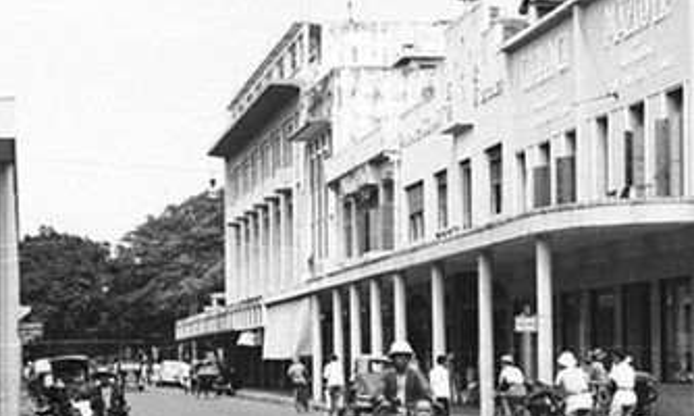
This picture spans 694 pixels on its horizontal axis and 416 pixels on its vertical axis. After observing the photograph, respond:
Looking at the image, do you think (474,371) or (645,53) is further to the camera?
(474,371)

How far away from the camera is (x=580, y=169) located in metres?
37.8

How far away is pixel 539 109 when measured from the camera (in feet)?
133

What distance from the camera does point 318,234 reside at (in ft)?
219

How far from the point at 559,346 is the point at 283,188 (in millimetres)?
34534

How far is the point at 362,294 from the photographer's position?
5594 centimetres

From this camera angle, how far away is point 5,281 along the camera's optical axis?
2268 centimetres

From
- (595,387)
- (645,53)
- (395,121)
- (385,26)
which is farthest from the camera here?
(385,26)

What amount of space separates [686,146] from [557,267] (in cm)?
894

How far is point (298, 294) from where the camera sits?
5923 centimetres

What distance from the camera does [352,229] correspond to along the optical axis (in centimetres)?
6068

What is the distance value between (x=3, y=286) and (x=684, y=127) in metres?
15.2

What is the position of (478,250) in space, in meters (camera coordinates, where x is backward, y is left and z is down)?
(-36.80, -2.96, 0.95)

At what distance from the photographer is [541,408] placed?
1052 inches

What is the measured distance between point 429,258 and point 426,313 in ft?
44.8

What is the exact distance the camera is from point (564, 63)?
128ft

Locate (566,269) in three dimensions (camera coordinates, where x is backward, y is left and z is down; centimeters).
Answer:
(-4021, -539, 150)

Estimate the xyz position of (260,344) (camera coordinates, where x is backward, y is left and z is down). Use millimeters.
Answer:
(-75537, 3951, 6243)

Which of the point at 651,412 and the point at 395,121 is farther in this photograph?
the point at 395,121

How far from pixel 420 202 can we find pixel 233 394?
64.1 feet

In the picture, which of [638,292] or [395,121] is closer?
[638,292]

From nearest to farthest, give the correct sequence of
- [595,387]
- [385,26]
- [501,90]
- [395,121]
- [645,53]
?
1. [595,387]
2. [645,53]
3. [501,90]
4. [395,121]
5. [385,26]

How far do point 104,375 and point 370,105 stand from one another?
39856mm
